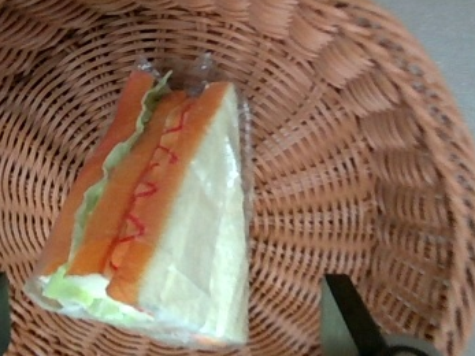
Q1. If one sentence says the sandwich is not left of centre and another says the sandwich is not right of centre, which sentence is correct, the second or the first?
A1. the second

Q2. Suppose the sandwich gets nudged to the right in the picture; would it end up more centred?
A2. yes

